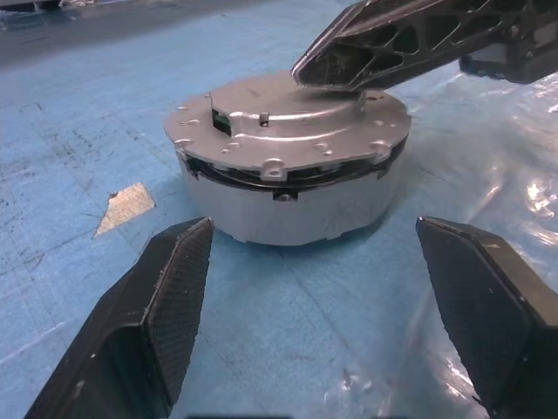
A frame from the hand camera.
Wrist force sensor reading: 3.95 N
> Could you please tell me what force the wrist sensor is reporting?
The wrist force sensor is reporting 3.95 N.
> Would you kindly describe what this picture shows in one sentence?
A round silver metal part sits on a scuffed blue surface between two black gripper fingers, while another black tool reaches over it from the upper right.
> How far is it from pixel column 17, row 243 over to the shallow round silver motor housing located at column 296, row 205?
Approx. 12.2 centimetres.
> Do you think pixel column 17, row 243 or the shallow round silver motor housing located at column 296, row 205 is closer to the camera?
The shallow round silver motor housing located at column 296, row 205.
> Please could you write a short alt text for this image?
Black gripper fingers on either side of a round metal part on a worn blue work surface.
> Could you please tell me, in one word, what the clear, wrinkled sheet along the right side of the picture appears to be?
Plastic
